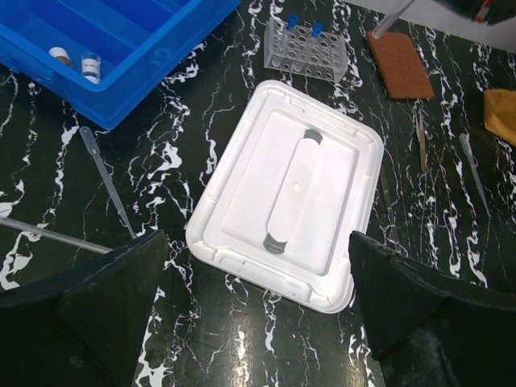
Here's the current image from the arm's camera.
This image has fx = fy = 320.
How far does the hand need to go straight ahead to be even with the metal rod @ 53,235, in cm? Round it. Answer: 10 cm forward.
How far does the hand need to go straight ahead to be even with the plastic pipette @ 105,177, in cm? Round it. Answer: 18 cm forward.
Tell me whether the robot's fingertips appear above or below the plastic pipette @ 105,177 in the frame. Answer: In the frame, the robot's fingertips are below the plastic pipette @ 105,177.
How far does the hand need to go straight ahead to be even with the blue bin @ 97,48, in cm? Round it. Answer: 34 cm forward.
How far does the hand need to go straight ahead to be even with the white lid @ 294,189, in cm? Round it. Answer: 21 cm forward.
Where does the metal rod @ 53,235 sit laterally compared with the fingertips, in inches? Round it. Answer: Maybe 9 in to the left.
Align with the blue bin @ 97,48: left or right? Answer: Left, judging by the image.
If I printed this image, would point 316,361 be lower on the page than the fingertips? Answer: Yes.
